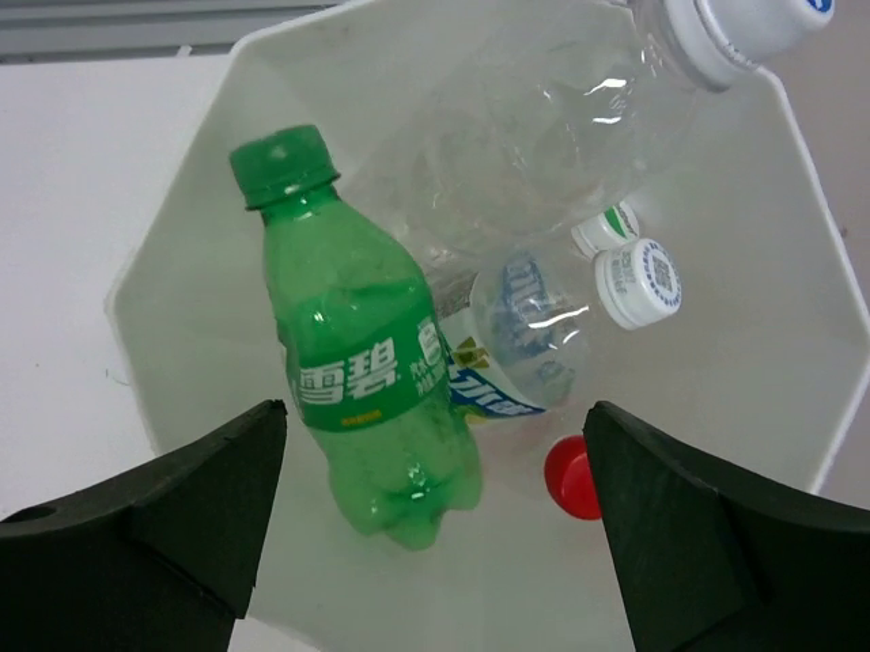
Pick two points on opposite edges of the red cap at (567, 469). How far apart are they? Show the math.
Real size: about 3.2 cm
Edge pixels: (561, 440), (577, 517)
Apparent size = sqrt((577 - 561)^2 + (517 - 440)^2) = 79 px
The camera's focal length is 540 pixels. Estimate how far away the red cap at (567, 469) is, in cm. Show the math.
Depth = focal length * real size / apparent size = 540 * 3.2 / 79 = 21.9 cm
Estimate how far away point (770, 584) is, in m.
0.068
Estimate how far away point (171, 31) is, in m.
0.456
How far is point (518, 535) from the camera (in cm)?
24.3
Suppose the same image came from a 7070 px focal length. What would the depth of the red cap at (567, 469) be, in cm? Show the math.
Depth = focal length * real size / apparent size = 7070 * 3.2 / 79 = 286.4 cm
